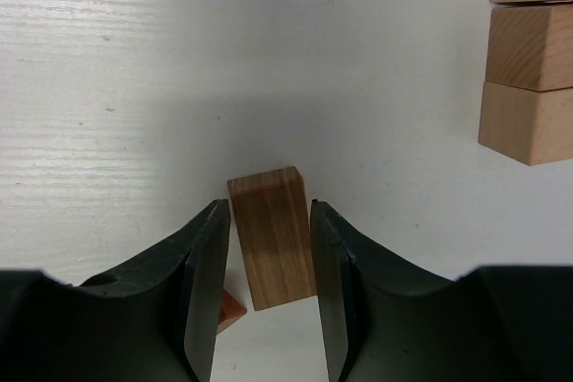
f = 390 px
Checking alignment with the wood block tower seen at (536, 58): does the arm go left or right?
Right

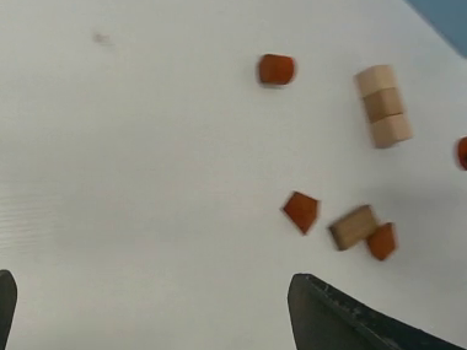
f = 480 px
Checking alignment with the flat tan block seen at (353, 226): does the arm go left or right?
Right

